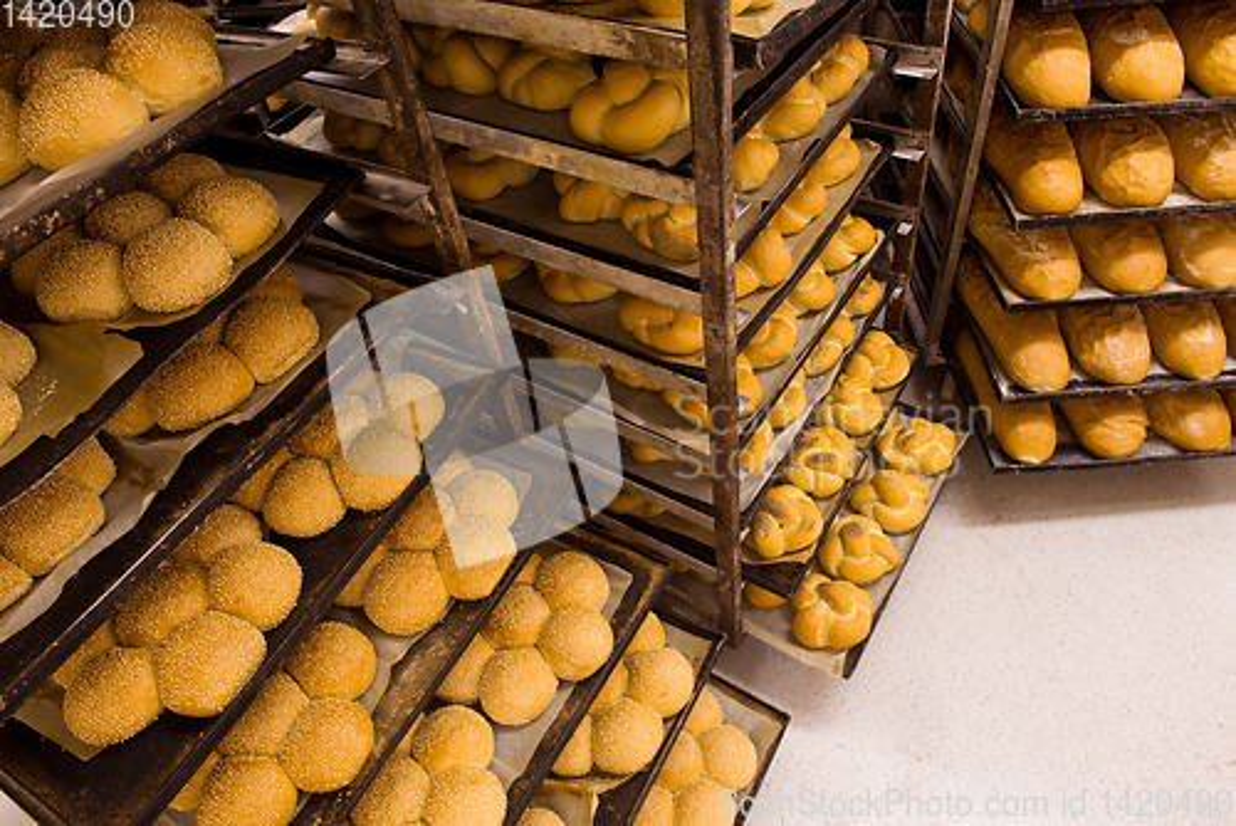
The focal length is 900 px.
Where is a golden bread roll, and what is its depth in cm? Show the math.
Location: (1017, 335)
Endpoints: (957, 268), (1064, 387)
Size in the image = sqrt((1064 - 957)**2 + (387 - 268)**2) = 160 px
Physical size ~ 22.5 cm
Depth = focal length * physical size / size in the image = 900 * 22.5 / 160 = 126.6 cm
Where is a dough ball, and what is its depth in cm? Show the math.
Location: (77, 117)
Endpoints: (21, 137), (134, 97)
Size in the image = sqrt((134 - 21)**2 + (137 - 97)**2) = 120 px
Physical size ~ 8.3 cm
Depth = focal length * physical size / size in the image = 900 * 8.3 / 120 = 62.3 cm
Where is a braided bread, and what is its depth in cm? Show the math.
Location: (631, 107)
Endpoints: (572, 122), (688, 95)
Size in the image = sqrt((688 - 572)**2 + (122 - 95)**2) = 119 px
Physical size ~ 10.7 cm
Depth = focal length * physical size / size in the image = 900 * 10.7 / 119 = 80.9 cm
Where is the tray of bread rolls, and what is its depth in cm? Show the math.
Location: (856, 550)
Endpoints: (779, 649), (955, 421)
Size in the image = sqrt((955 - 779)**2 + (649 - 421)**2) = 288 px
Physical size ~ 40.2 cm
Depth = focal length * physical size / size in the image = 900 * 40.2 / 288 = 125.6 cm
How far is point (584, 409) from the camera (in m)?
1.072
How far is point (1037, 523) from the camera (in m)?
1.424
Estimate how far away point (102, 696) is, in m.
0.708
